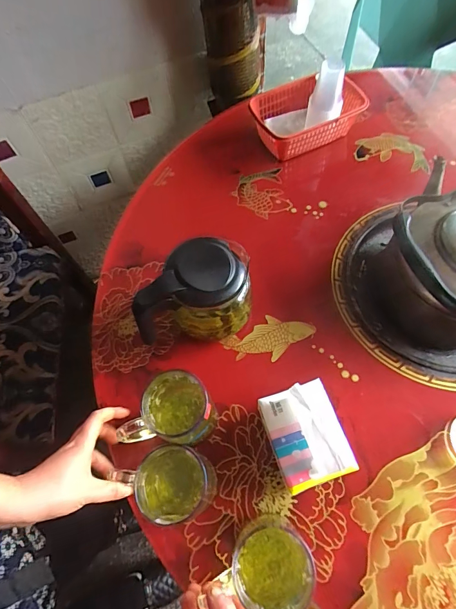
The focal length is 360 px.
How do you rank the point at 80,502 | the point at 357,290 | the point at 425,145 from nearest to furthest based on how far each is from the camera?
1. the point at 80,502
2. the point at 357,290
3. the point at 425,145

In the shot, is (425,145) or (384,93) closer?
(425,145)

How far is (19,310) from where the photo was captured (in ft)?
2.892

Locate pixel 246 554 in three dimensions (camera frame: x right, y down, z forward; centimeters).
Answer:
(2.0, 27.8, 40.0)

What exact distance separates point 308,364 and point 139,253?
1.204ft

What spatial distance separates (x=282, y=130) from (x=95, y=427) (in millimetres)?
733

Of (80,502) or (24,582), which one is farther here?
(24,582)

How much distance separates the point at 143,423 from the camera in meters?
0.435

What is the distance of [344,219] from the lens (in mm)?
686

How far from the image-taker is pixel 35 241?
0.961 m

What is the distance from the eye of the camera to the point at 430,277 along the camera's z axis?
49.7 cm

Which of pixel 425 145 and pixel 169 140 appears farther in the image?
pixel 169 140

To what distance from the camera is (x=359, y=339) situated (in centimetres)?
58.1

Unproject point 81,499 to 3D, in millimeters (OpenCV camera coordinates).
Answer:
(-151, 200, 371)

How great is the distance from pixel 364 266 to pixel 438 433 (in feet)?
1.023

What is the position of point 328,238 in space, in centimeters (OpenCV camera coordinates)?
(18.9, -12.4, 67.4)

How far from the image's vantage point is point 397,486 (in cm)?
48.1

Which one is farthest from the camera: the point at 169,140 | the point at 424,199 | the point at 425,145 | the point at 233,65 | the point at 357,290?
the point at 169,140

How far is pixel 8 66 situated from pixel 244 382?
3.111 feet

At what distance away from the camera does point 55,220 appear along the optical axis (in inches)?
43.48

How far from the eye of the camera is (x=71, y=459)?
0.385 metres

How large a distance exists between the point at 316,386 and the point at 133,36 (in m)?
0.886

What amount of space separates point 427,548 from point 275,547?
203 millimetres
